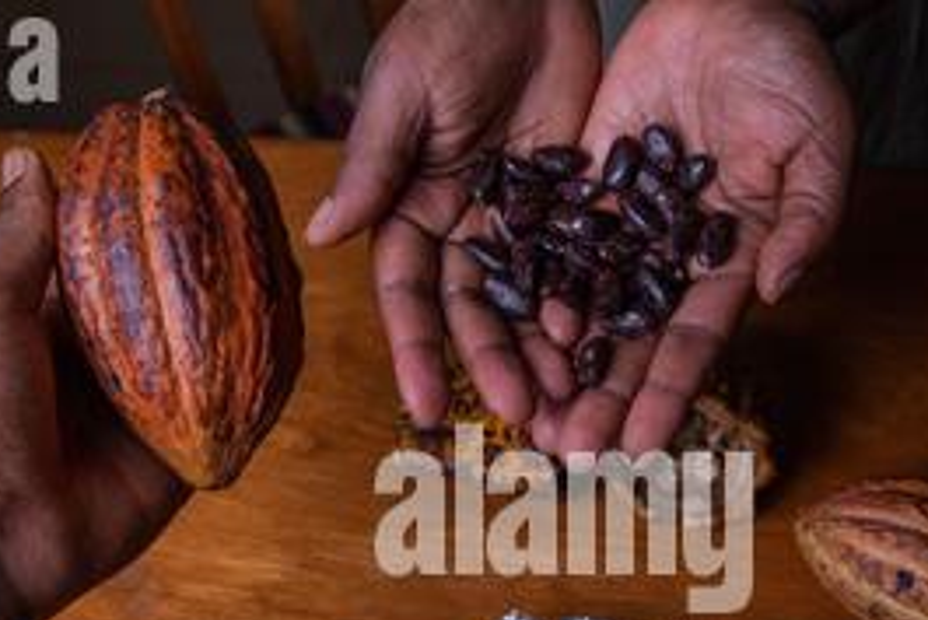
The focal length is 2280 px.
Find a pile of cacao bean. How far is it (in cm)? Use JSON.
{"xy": [597, 236], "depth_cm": 88.8}
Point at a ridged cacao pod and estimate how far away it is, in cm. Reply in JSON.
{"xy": [180, 285], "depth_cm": 70.0}
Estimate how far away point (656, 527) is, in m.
0.86
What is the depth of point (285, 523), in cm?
87.1
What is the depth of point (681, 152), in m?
0.91
